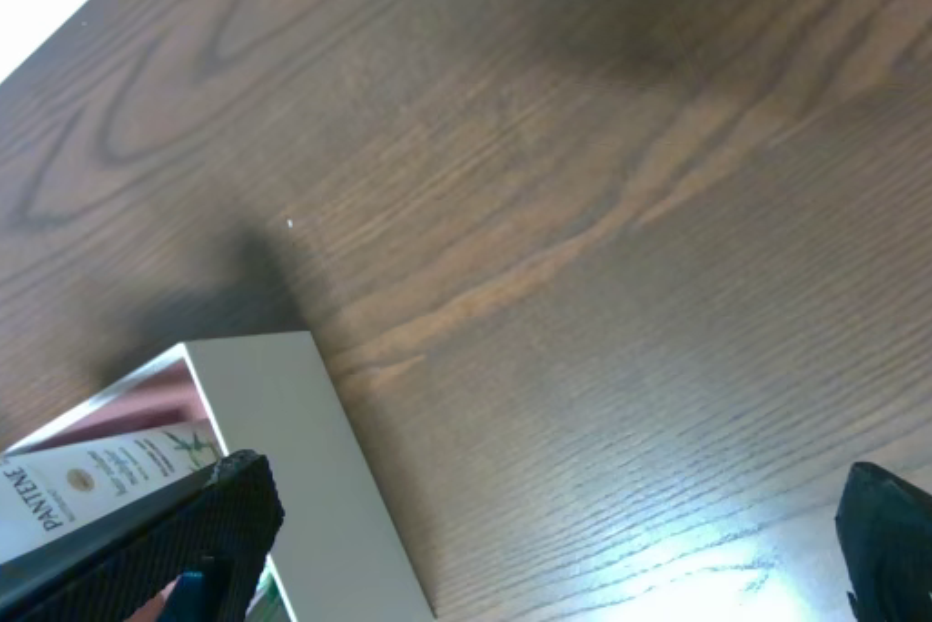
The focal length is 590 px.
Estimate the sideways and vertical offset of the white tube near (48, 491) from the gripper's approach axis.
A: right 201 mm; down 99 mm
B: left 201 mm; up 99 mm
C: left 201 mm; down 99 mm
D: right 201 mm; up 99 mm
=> C: left 201 mm; down 99 mm
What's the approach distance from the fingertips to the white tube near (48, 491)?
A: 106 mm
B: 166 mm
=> A: 106 mm
